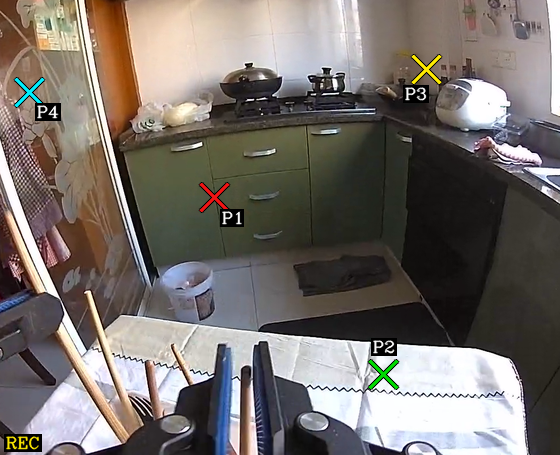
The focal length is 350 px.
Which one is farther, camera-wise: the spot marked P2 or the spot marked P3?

The spot marked P3

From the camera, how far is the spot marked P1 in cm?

168.2 cm

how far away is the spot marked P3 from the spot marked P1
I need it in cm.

145.2 cm

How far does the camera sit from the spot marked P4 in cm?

77.9 cm

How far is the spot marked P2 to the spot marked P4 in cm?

110.3 cm

